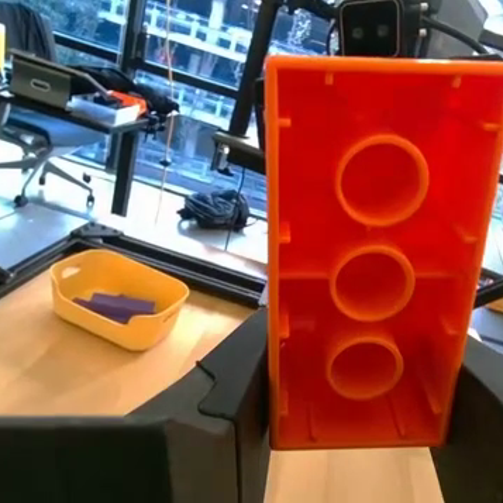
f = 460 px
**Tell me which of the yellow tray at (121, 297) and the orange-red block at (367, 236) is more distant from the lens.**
The yellow tray

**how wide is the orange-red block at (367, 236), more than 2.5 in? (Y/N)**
N

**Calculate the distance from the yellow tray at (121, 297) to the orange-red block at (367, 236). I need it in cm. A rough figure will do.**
About 57 cm

